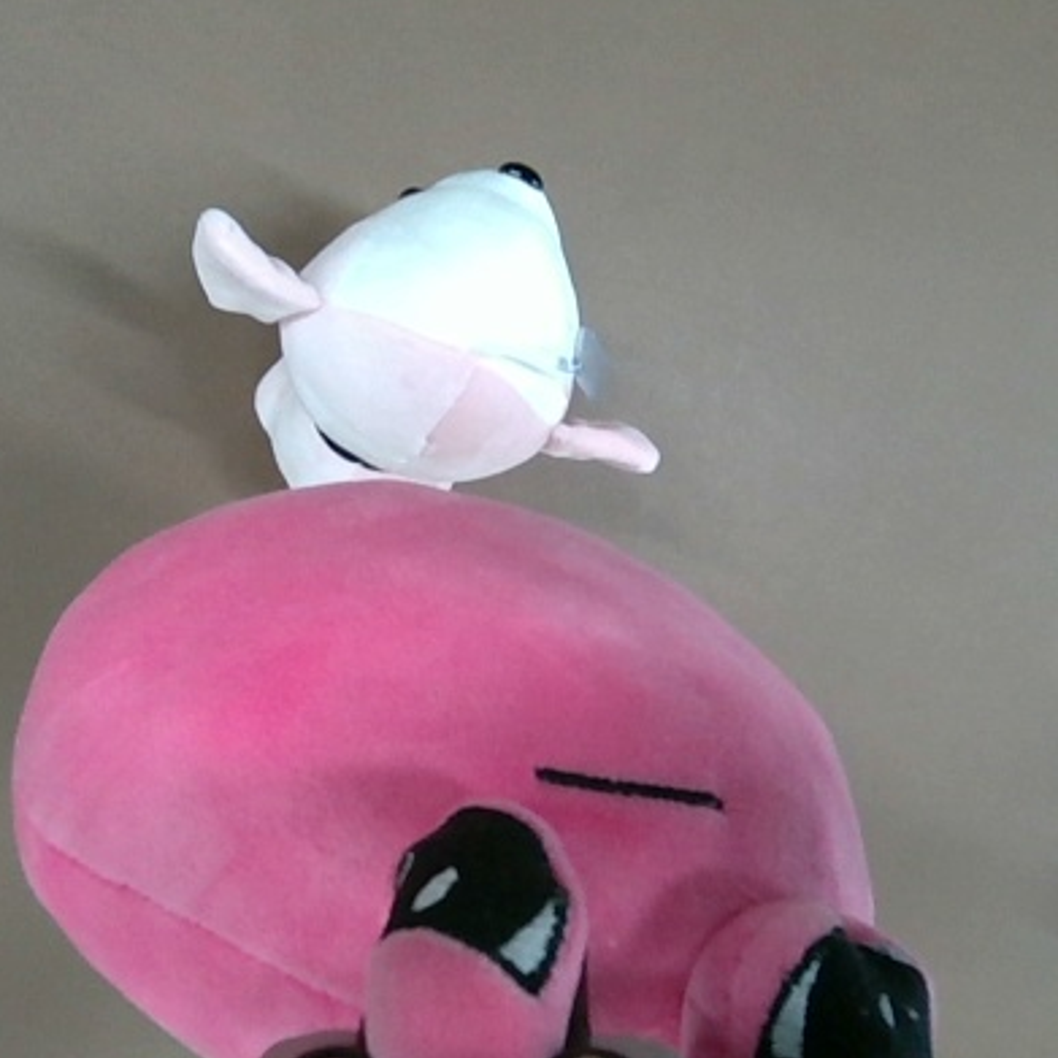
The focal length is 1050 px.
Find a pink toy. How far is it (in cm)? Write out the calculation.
Position in the image: (312, 680)
Opposite edges: (97, 966), (832, 749)
Size in pixels = √((832 - 97)² + (966 - 749)²) = 766 px
Actual size ≈ 13.8 cm
Distance = focal length · actual size / size in pixels = 1050 · 13.8 / 766 = 18.9 cm
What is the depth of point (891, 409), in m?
0.58
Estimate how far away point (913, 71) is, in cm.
53.6
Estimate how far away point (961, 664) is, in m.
0.64
